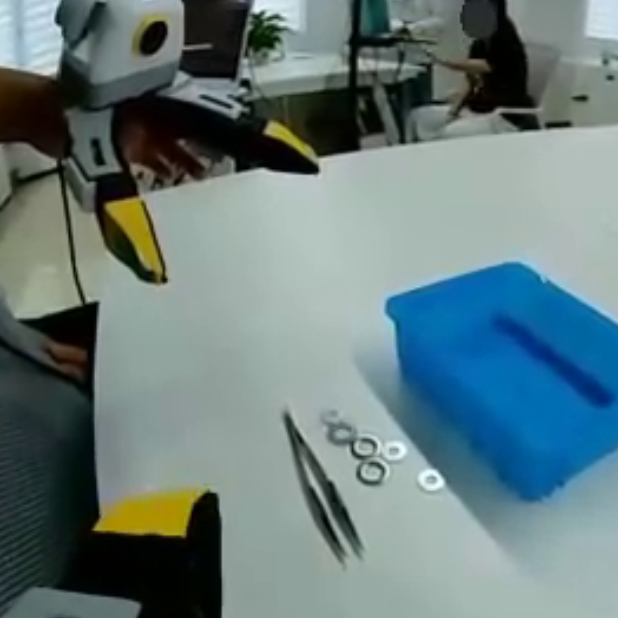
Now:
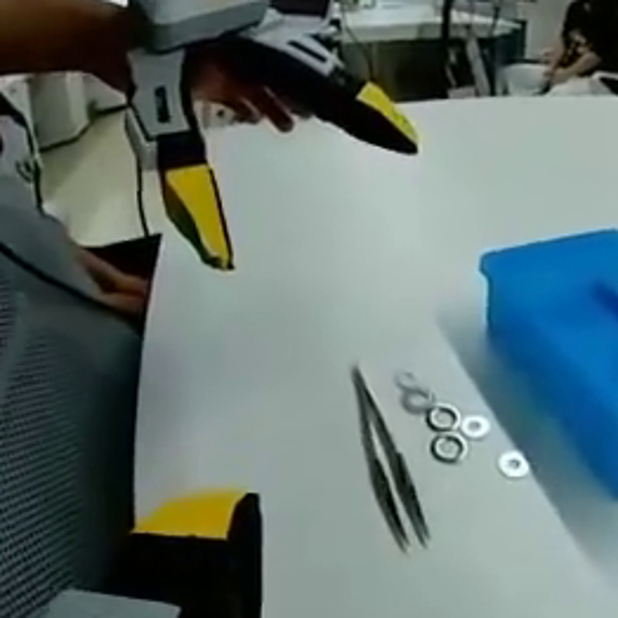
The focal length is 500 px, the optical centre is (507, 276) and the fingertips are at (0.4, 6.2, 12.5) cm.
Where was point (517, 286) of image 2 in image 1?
[422, 325]
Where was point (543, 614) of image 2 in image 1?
[470, 607]
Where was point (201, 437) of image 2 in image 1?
[151, 469]
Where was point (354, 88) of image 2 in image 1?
[262, 124]
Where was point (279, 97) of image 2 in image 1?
[194, 148]
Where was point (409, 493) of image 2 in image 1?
[342, 514]
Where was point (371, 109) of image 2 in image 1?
[283, 143]
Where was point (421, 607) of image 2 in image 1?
[359, 612]
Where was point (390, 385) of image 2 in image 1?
[317, 423]
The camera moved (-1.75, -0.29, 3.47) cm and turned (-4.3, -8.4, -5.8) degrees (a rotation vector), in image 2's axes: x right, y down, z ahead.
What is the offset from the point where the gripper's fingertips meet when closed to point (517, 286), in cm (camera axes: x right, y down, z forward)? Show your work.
Same point in image 1: (422, 325)
Lens distortion: too large to triangulate
Estimated depth ≈ 33.0 cm
Right of the camera = (x − centre x) × depth ÷ focal length = (517 − 507) × 33.0 ÷ 500 = 0.7 cm
Down from the camera = (y − centre y) × depth ÷ focal length = (286 − 276) × 33.0 ÷ 500 = 0.7 cm
From the fingertips = (right, down, depth) − fingertips = (0.7, 0.7, 33.0) − (0.4, 6.2, 12.5) = (0.3, -5.5, 20.5) cm
Is that point where the fingertips would close? no
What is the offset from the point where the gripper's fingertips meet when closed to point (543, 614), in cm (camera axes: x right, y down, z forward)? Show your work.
Same point in image 1: (470, 607)
Lens distortion: large, but it mostly cancels out here
Without the rotation = (470, 607) rotated by (4.3, 8.4, 5.8) degrees = (514, 553)
Parallax in y = 553 − 614 = -61 px
Pixels from centre = 553 − 276 = 277 px
Depth = (focal length × move down − pixels from centre × move ahead) ÷ parallax = (500 × (-0.29) − 277 × 3.47) ÷ (-61) = (-145 − 961.19) ÷ (-61) = -1106.19 ÷ (-61) = 18.1 cm
Right of the camera ≈ 1.6 cm
Down from the camera ≈ 14.7 cm
From the fingertips = (right, down, depth) − fingertips = (1.6, 14.7, 18.1) − (0.4, 6.2, 12.5) = (1.2, 8.5, 5.6) cm
Is that point where the fingertips would close? no
